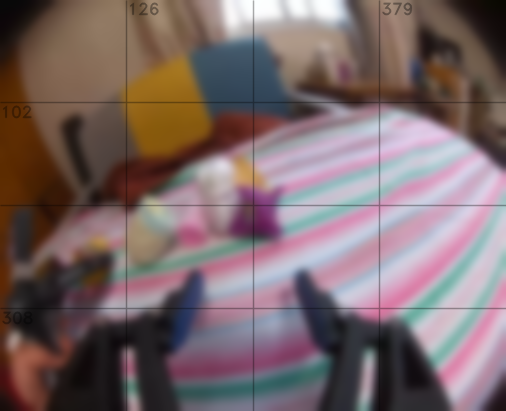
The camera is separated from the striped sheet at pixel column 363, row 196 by 7.7 inches.
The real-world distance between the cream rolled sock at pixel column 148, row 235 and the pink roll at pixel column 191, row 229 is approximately 1.9 inches.
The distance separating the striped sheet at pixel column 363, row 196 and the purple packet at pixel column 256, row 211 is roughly 5.1 inches.
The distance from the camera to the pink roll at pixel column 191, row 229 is 7.8 inches.
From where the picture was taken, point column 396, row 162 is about 8.7 inches away.
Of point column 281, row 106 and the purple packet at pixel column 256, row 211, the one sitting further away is point column 281, row 106.
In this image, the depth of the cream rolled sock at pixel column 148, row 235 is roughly 7.2 inches.
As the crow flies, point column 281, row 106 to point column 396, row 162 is 28.6 inches.
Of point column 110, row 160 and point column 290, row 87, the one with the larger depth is point column 290, row 87.
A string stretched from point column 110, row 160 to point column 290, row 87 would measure 45.3 inches.
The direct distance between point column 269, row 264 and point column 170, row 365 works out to 5.0 inches.
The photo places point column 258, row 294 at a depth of 6.0 inches.
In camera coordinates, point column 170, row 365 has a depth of 4.6 inches.
